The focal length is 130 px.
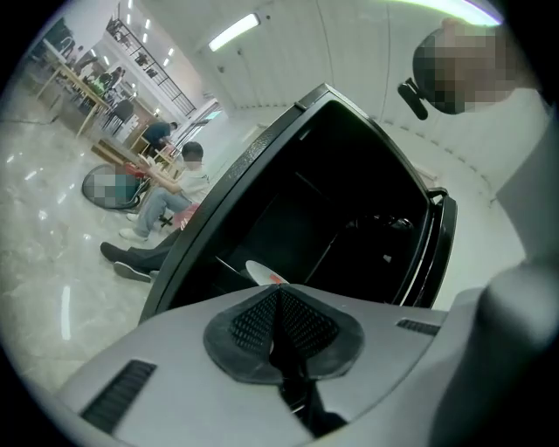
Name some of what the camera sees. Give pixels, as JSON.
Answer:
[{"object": "plate", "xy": [259, 273]}]

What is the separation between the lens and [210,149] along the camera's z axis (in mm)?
2439

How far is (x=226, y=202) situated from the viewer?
142 mm

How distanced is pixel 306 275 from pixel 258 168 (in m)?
0.42

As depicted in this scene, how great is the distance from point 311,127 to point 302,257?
1.294 feet

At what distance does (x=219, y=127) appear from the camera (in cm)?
265.6

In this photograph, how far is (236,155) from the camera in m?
2.33

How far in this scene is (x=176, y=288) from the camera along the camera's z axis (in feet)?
0.43

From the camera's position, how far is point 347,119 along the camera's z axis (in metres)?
0.18

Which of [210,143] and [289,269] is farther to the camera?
[210,143]

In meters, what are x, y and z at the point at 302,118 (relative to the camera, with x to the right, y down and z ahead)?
(0.033, -0.145, 0.155)

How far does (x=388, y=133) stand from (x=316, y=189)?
1818 mm

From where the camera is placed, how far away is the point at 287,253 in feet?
1.49

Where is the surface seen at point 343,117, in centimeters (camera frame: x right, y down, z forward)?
(11.4, -18.3, 18.1)

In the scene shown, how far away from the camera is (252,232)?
43.5cm

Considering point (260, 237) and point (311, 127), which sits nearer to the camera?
point (311, 127)

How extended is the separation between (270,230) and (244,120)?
3133 millimetres

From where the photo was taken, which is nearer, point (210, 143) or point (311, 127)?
point (311, 127)
